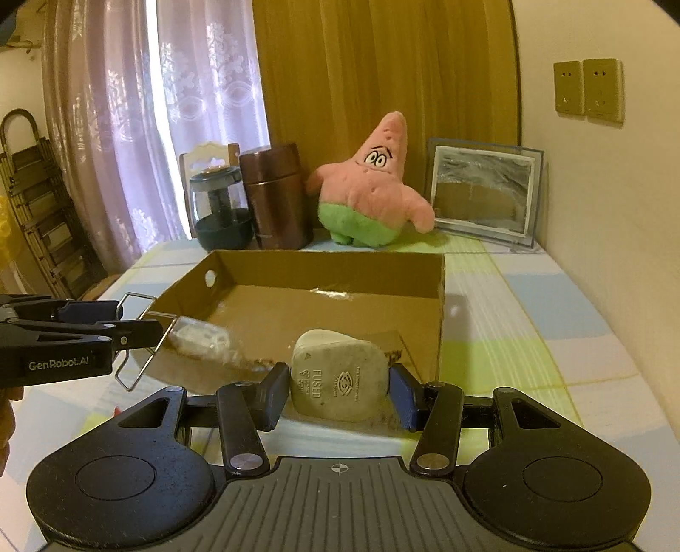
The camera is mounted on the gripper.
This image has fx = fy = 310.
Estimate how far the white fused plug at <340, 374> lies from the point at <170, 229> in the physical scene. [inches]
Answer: roughly 69.4 in
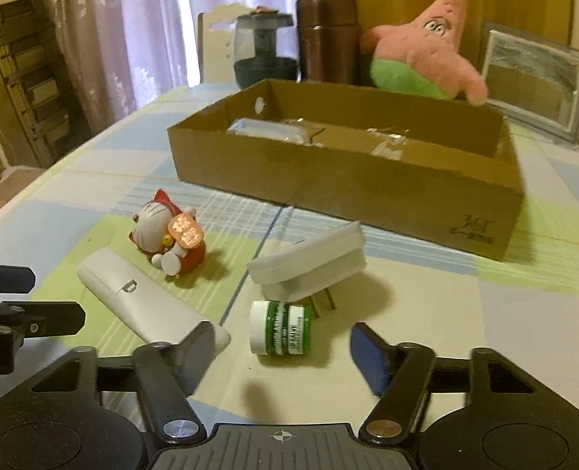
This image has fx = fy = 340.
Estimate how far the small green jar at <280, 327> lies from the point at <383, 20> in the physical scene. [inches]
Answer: roughly 23.9 in
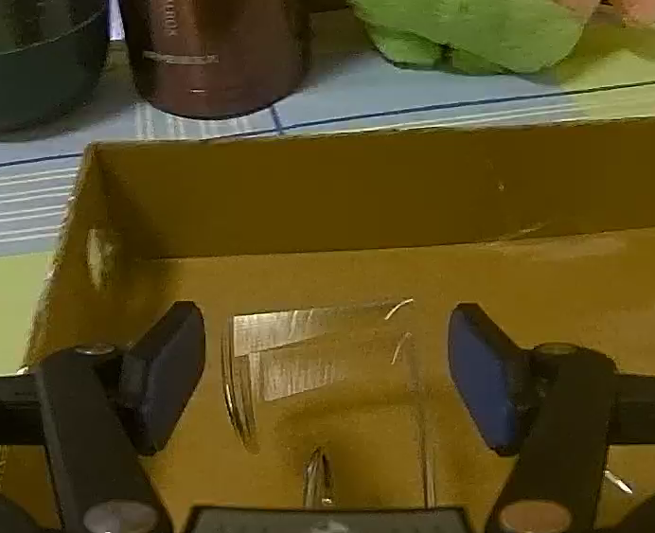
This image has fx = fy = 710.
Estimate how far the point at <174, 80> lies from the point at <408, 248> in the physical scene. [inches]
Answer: roughly 6.4 in
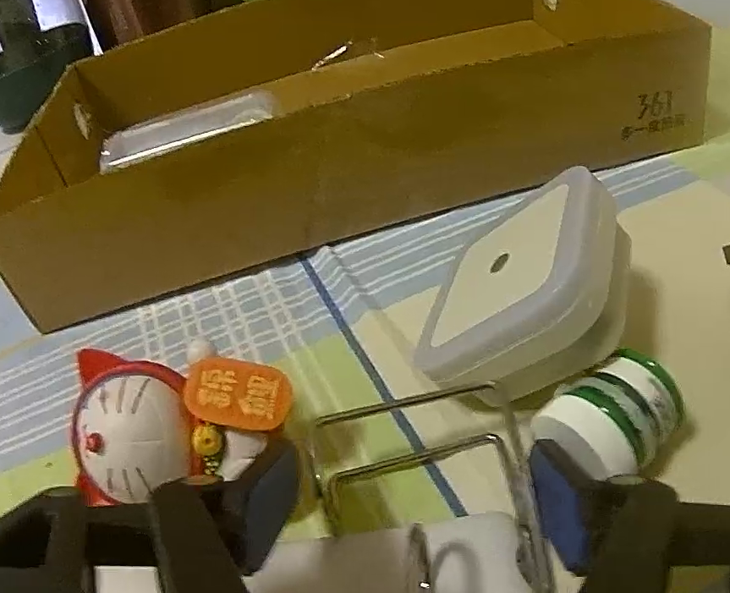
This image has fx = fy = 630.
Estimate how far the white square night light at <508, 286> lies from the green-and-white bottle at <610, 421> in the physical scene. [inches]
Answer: roughly 1.8 in
